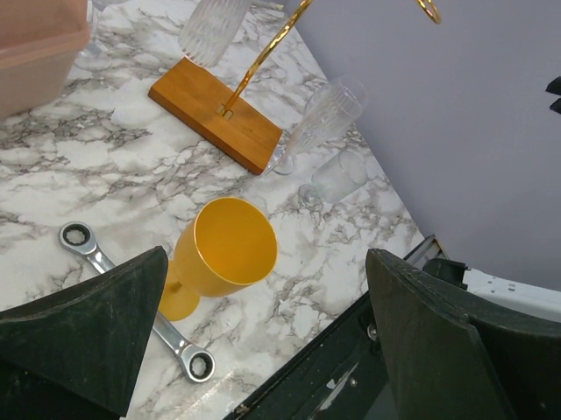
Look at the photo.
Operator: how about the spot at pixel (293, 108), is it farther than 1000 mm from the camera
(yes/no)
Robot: no
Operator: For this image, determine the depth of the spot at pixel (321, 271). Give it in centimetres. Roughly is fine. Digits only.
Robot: 58
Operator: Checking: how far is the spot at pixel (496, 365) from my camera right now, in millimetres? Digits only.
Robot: 60
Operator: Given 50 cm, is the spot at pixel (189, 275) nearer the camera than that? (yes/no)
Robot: yes
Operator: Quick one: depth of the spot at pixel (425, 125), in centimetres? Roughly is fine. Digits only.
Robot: 80
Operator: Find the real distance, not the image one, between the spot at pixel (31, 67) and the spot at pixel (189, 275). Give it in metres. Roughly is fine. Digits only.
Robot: 0.26
